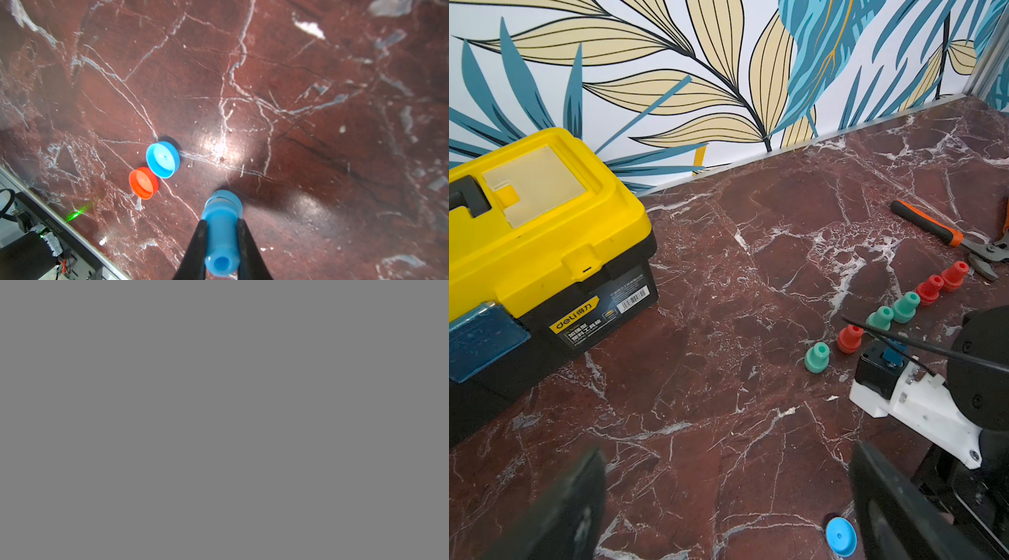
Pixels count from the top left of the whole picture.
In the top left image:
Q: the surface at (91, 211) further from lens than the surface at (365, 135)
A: yes
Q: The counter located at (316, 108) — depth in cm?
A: 8.0
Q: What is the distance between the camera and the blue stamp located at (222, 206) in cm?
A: 9.5
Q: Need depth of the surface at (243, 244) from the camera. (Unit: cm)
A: 7.3
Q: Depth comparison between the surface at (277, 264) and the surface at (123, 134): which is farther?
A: surface at (123, 134)
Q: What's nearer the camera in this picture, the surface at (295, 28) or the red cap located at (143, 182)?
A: surface at (295, 28)
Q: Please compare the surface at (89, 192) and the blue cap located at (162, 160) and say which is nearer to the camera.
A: blue cap located at (162, 160)
